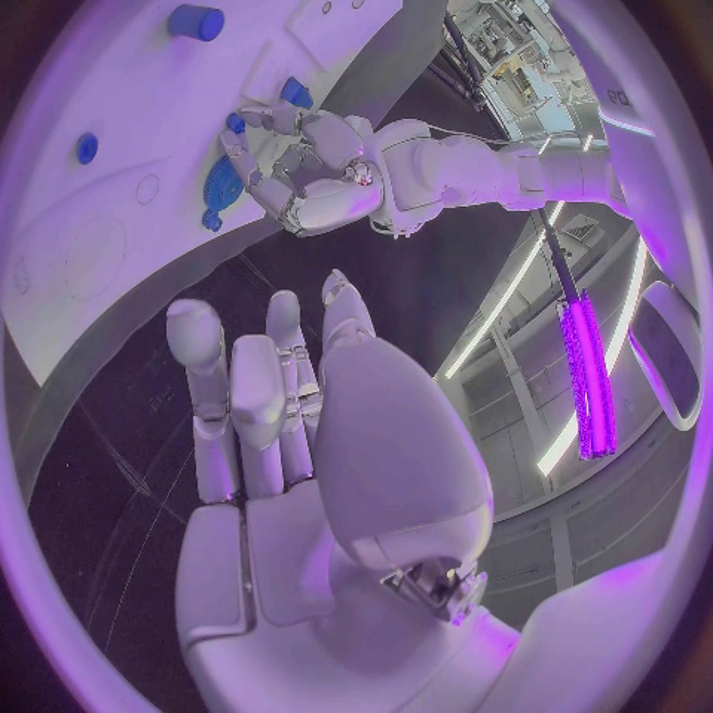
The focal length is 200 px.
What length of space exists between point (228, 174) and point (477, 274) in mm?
1179

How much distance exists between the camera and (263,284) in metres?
0.802

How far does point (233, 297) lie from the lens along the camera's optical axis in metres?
0.706

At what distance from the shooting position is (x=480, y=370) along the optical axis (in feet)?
7.794

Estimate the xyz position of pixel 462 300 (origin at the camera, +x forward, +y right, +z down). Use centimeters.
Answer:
(101.3, 63.8, -25.1)

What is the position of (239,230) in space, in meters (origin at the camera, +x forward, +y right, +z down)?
(0.304, -0.197, -0.181)

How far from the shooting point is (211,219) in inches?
7.54

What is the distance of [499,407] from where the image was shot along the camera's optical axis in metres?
1.892

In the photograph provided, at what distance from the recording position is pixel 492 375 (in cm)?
220.8

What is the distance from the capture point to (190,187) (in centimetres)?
14.2

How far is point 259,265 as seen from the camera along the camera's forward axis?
0.798 meters

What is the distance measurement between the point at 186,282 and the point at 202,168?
0.524 ft

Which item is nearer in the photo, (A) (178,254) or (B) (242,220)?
(A) (178,254)

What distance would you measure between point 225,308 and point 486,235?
128.2cm

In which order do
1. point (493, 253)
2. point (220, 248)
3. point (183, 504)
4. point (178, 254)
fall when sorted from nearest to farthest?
point (178, 254) → point (220, 248) → point (183, 504) → point (493, 253)

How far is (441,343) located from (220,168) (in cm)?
118.1

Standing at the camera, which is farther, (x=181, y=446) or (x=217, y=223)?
(x=181, y=446)
